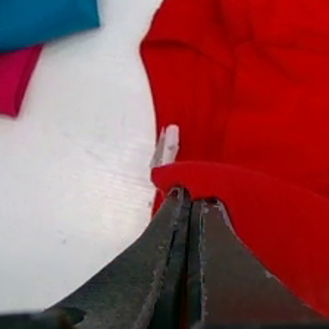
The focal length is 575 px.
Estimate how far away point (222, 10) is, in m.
0.356
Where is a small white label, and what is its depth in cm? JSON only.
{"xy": [166, 146], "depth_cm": 31.4}
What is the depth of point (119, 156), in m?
0.352
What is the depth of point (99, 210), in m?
0.344
